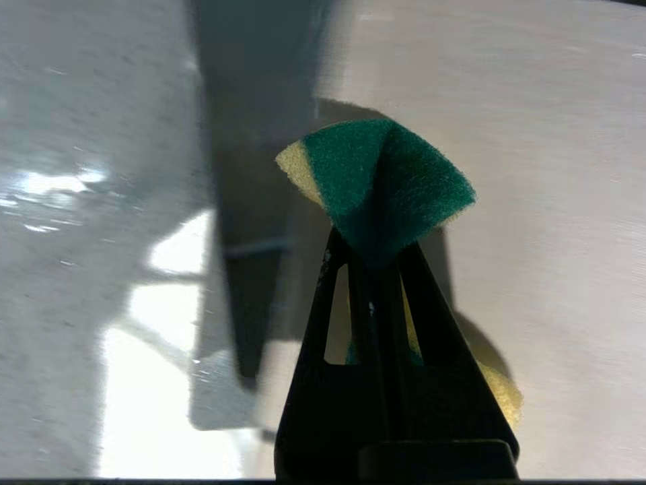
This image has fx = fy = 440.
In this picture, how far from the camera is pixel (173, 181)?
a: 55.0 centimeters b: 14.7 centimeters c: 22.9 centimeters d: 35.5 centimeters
c
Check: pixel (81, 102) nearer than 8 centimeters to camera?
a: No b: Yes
a
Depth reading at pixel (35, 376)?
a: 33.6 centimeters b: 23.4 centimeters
b
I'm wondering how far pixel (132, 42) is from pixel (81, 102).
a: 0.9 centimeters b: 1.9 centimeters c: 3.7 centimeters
c
